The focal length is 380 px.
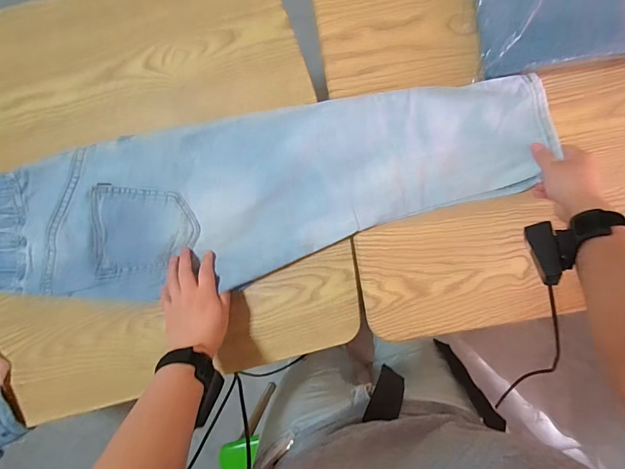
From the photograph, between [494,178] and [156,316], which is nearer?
[494,178]

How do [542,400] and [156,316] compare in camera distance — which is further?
[542,400]

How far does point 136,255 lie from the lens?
56.4 cm

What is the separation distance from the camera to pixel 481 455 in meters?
0.21

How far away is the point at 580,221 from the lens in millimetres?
392

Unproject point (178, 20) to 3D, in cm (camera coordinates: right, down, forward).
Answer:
(-18.7, -30.1, 55.2)

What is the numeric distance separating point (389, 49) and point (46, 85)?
0.50 m

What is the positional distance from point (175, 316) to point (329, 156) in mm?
296

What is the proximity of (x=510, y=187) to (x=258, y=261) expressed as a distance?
36.6 cm

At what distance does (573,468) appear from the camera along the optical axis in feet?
0.63

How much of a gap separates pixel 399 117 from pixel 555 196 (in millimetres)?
224

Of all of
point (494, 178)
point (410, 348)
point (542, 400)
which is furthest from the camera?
point (542, 400)

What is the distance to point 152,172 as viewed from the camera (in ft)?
1.81

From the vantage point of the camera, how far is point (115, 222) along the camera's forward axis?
0.55m

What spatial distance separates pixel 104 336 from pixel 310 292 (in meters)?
0.31

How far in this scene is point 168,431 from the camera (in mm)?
381

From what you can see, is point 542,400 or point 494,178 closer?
point 494,178

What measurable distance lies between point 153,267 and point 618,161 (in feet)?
2.24

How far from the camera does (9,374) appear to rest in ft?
1.98

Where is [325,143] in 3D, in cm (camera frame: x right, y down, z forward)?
(1.9, -12.7, 52.8)

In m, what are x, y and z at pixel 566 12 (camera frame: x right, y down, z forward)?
(0.325, -0.283, 0.464)

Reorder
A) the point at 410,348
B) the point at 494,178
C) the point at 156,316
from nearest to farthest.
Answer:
the point at 494,178 → the point at 156,316 → the point at 410,348

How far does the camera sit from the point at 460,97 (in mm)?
509
